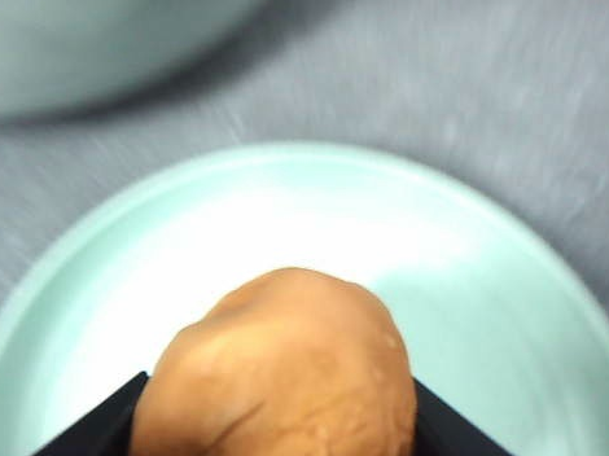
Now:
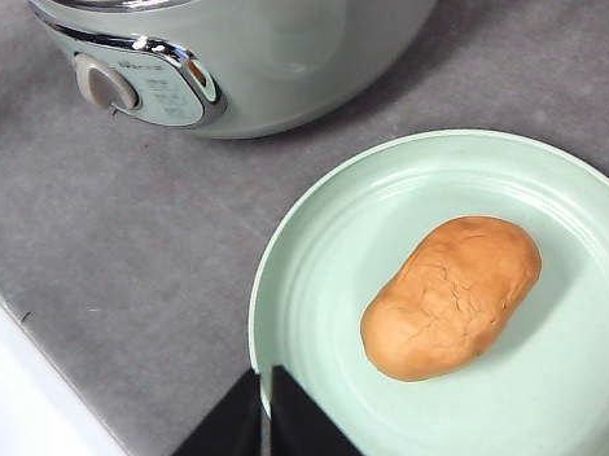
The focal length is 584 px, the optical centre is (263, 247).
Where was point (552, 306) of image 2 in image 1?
hidden
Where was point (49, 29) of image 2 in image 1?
out of view
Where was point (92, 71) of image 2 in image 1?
out of view
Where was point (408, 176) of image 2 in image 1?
[251, 211]
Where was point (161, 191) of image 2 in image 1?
out of view
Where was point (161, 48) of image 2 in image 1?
out of view
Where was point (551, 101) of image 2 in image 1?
[468, 108]
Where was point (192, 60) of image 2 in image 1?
out of view
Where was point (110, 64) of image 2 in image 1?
out of view
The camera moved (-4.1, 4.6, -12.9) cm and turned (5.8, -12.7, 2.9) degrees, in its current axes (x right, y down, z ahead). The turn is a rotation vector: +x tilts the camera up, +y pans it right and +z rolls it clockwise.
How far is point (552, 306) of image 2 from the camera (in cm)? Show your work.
Same point in image 1: hidden, so can't triangulate
Estimated depth ≈ 28.9 cm
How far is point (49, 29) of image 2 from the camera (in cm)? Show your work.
Same point in image 1: out of view, so can't triangulate
Estimated depth ≈ 31.2 cm
